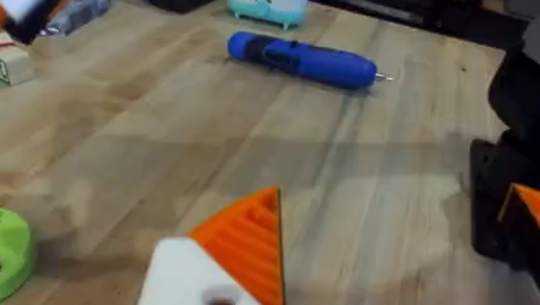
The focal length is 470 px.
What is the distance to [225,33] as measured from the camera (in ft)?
2.486

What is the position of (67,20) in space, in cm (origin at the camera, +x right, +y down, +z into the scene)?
(-27.2, -17.6, 65.7)

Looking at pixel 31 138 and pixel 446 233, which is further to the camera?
pixel 31 138

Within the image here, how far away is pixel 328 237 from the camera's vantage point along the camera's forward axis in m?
0.404

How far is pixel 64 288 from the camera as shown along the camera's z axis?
1.075ft

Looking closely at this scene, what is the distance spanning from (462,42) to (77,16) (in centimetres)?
65.5

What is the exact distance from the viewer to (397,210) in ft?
1.466

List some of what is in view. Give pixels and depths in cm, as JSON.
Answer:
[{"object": "blue screwdriver", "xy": [301, 59], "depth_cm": 63.7}]

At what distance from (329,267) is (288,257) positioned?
1.36 inches

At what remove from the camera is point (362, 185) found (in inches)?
18.63

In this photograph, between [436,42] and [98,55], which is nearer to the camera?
[98,55]

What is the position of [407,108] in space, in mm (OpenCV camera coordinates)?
(183, -57, 627)

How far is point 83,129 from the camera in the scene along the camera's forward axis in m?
0.488

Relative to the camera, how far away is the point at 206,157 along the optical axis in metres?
0.478

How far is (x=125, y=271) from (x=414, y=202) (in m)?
0.277

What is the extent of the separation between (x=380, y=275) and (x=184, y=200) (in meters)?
0.181

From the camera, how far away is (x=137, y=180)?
0.434m

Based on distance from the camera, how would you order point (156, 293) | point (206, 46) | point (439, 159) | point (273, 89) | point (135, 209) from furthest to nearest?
point (206, 46) → point (273, 89) → point (439, 159) → point (135, 209) → point (156, 293)
